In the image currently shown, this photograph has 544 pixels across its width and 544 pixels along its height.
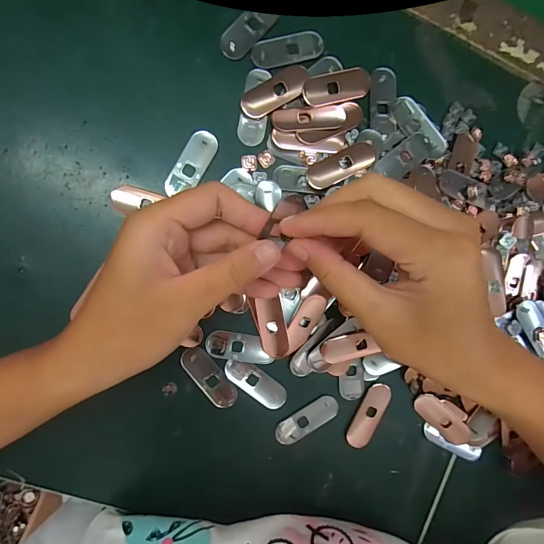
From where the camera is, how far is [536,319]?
26.4 cm

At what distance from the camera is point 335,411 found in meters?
0.270

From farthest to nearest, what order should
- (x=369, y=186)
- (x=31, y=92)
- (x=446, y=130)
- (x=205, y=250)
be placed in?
1. (x=31, y=92)
2. (x=446, y=130)
3. (x=205, y=250)
4. (x=369, y=186)

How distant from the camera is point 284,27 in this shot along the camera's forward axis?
250mm

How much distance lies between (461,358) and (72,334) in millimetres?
189

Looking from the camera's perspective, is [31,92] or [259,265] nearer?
[259,265]

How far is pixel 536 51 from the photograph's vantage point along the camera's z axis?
0.907 ft

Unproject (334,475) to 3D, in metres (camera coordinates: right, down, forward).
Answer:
(0.046, 0.152, 0.273)

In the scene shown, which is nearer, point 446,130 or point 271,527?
point 271,527

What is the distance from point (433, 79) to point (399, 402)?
0.784 ft

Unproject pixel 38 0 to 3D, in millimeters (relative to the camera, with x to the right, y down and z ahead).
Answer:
(-313, -363, 491)

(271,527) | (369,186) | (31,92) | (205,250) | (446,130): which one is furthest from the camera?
(31,92)

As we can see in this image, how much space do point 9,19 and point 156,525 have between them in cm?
59.8

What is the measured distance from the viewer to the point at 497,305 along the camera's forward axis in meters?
0.264

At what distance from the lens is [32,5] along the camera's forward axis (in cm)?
48.7

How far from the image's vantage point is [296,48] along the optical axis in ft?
0.825

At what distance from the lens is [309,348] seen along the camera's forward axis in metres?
0.263

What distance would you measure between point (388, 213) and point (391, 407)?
17.8cm

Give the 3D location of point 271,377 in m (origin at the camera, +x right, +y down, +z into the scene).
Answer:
(0.000, 0.075, 0.262)

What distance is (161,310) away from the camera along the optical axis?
0.554 ft

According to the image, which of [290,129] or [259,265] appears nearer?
[259,265]

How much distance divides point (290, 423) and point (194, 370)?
80mm

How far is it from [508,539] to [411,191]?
281 mm
